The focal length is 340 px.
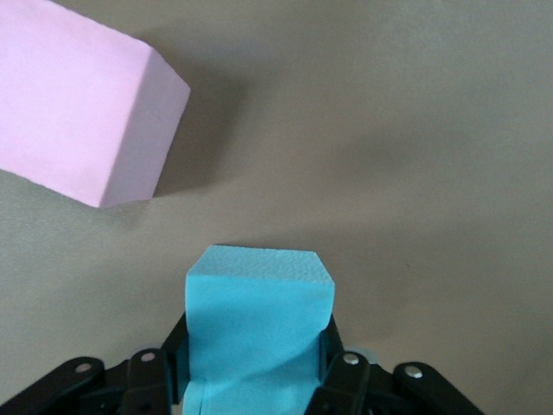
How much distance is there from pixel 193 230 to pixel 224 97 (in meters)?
0.074

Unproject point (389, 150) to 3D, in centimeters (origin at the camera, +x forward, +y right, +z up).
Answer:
(18.3, 6.0, 3.3)

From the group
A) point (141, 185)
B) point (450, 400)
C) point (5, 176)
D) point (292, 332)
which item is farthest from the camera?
point (5, 176)

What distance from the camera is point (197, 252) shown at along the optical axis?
186mm

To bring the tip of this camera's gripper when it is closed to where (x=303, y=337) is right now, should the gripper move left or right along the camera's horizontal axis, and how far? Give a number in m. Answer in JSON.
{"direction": "right", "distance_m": 0.020}

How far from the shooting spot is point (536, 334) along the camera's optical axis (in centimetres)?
19.5

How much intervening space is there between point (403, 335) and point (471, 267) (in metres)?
0.055

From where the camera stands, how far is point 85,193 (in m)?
0.123

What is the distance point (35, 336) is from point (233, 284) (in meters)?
0.140

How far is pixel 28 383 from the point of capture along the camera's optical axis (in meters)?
0.191

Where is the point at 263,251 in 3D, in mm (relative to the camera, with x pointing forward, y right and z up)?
(179, -9, -21)

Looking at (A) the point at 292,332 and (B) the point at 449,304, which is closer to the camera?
(A) the point at 292,332

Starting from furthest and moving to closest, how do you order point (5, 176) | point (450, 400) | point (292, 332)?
1. point (5, 176)
2. point (292, 332)
3. point (450, 400)

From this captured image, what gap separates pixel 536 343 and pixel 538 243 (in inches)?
2.36

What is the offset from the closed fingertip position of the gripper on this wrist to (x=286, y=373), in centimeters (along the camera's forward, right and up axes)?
(-2.8, 1.3, -0.4)

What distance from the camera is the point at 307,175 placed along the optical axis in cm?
18.3

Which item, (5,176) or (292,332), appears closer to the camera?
(292,332)

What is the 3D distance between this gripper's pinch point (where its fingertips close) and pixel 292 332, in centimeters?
3.6

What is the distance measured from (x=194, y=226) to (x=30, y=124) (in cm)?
8.7

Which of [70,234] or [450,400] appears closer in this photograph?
[450,400]

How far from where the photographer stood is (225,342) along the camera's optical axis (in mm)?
134

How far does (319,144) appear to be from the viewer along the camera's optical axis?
181mm

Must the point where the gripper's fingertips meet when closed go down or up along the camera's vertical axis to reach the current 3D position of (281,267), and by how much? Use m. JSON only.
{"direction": "up", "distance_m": 0.037}

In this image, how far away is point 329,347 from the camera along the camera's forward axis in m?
0.127

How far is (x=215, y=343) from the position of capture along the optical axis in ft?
0.440

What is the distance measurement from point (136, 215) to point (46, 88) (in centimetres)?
8.0

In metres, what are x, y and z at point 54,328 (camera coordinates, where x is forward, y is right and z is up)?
(0.188, -0.127, -0.067)
